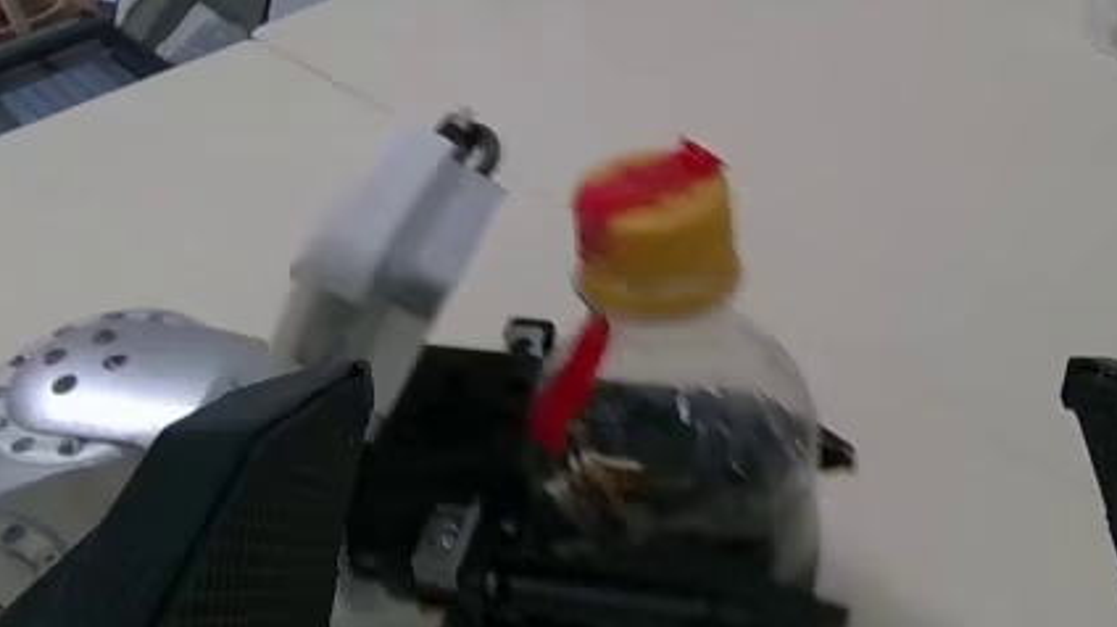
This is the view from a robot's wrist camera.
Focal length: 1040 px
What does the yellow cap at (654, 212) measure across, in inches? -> 1.1 inches
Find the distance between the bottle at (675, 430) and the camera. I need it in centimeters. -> 21.1 centimeters
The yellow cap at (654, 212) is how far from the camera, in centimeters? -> 18.6 centimeters
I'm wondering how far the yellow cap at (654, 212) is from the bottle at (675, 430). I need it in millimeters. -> 49 millimeters
